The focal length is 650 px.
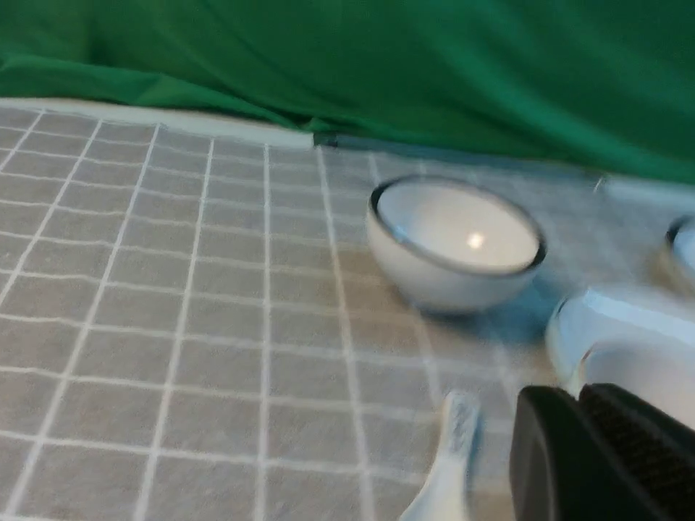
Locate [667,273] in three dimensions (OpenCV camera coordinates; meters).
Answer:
(0.252, 0.011, 0.533)

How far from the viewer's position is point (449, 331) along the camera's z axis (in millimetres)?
404

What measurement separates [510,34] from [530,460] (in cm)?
56.7

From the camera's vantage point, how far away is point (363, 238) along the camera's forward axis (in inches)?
18.71

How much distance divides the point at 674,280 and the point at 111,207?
0.416 meters

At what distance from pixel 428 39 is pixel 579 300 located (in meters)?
0.290

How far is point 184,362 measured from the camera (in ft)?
1.065

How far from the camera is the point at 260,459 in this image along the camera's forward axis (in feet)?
0.937

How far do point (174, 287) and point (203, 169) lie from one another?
0.161 meters

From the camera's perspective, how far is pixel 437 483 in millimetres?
295

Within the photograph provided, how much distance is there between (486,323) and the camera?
1.380 ft

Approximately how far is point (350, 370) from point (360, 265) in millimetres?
107

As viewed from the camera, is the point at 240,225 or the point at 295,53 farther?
the point at 295,53

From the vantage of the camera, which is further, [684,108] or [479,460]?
[684,108]

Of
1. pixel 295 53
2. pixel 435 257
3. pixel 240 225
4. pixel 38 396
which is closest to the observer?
pixel 38 396

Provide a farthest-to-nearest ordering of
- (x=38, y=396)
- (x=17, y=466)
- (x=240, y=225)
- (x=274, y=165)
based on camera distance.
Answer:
(x=274, y=165) > (x=240, y=225) > (x=38, y=396) > (x=17, y=466)

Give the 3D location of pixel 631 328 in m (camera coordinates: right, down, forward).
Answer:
(0.186, 0.045, 0.440)

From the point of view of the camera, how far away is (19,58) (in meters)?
0.537

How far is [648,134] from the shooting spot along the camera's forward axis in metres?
0.675

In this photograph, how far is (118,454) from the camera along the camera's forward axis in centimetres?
26.9

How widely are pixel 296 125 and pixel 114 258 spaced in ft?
0.921

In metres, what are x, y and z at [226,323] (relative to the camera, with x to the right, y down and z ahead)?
(-0.067, 0.035, 0.358)

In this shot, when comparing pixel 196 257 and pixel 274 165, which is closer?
pixel 196 257
